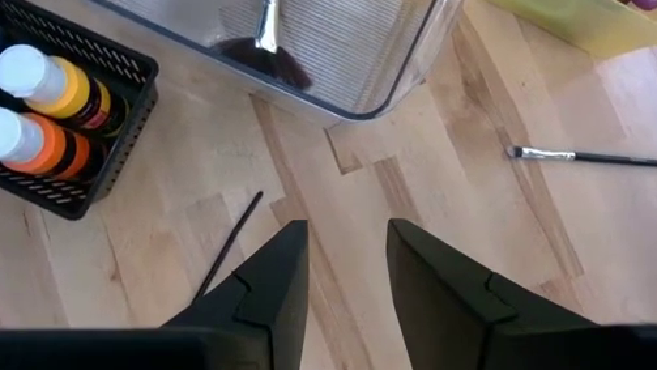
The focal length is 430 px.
> How far forward must the end effector still travel before its fingertips come level with the small white-capped paint bottles at x=67, y=88?
1) 145 mm
2) 80 mm
1) 145 mm
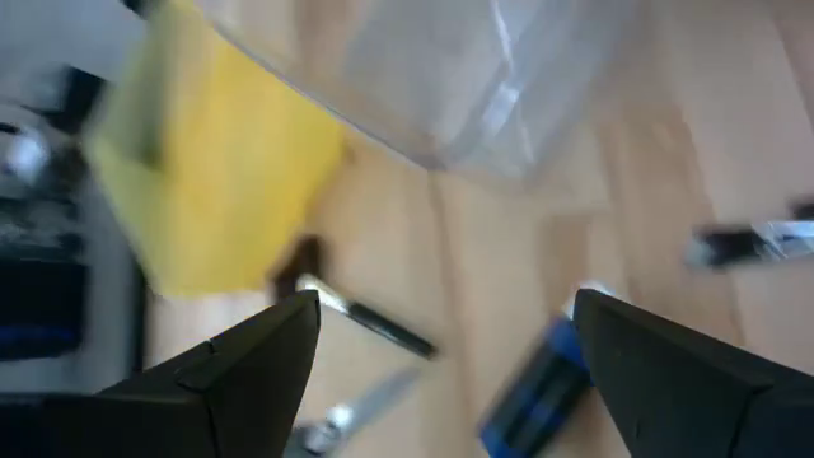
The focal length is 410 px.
> How far forward must the end effector still travel before its fingertips come level with the blue bottle at x=541, y=389?
1) 28 mm
2) 19 mm
3) 43 mm
4) 65 mm
4) 65 mm
